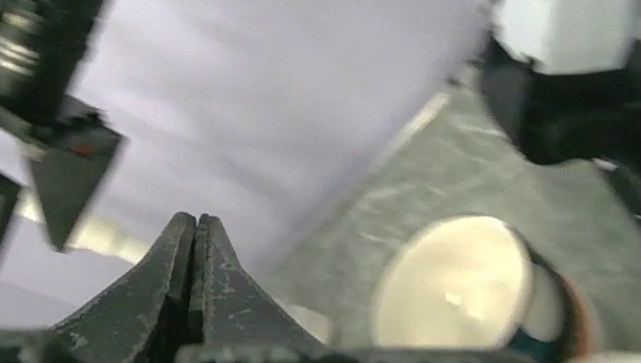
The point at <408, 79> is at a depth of 29.2 inches.
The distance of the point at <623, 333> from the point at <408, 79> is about 15.1 inches.
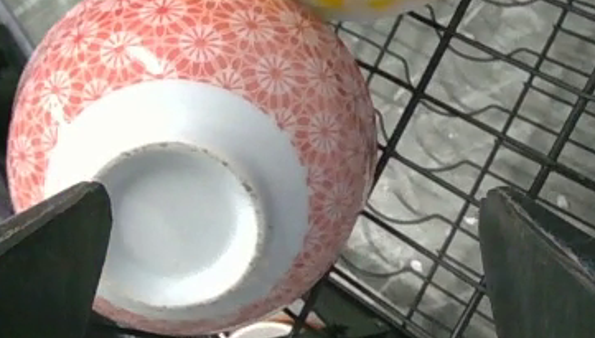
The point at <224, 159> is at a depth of 6.9 inches.
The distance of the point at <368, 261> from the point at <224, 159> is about 11.5 inches.
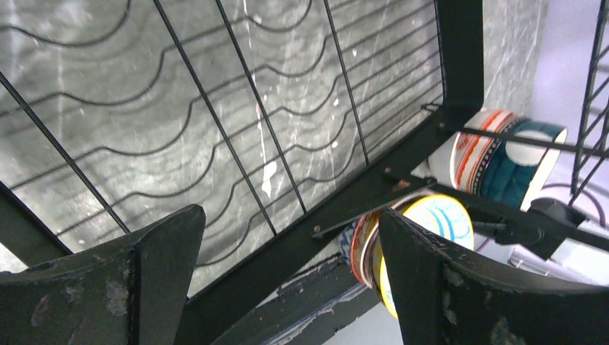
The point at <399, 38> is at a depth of 13.8 inches.
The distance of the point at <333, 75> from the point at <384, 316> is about 14.5 inches.
